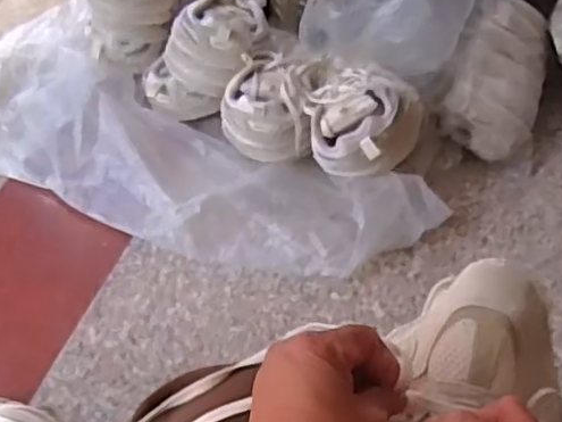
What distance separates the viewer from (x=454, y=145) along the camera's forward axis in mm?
1133

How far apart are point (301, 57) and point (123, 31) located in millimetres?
262

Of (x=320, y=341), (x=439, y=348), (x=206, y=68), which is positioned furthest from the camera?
(x=206, y=68)

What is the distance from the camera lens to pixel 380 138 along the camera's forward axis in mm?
952

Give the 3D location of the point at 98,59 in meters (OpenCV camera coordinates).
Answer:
(-0.274, -0.226, 1.126)

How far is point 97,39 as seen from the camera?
113.4 centimetres

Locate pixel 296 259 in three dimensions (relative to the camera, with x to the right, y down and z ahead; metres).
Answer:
(0.022, 0.067, 1.023)

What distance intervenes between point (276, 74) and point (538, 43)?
16.52 inches

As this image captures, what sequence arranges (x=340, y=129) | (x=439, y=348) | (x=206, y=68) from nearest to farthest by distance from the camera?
(x=439, y=348), (x=340, y=129), (x=206, y=68)

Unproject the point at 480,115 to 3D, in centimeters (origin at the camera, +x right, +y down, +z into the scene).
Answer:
(29.1, -13.9, 109.1)

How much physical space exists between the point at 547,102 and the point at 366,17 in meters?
0.397

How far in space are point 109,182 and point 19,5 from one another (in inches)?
20.61

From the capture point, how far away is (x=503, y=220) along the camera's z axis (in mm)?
1083

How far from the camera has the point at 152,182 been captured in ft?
3.459

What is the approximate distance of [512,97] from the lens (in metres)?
1.096

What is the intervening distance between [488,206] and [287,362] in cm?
77.5

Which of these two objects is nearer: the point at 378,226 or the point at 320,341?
the point at 320,341

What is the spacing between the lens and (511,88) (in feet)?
3.579

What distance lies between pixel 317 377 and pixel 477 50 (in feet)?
2.773

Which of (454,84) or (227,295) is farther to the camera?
(454,84)

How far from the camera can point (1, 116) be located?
3.683 feet

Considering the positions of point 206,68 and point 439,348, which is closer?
point 439,348

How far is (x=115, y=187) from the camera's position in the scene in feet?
3.482
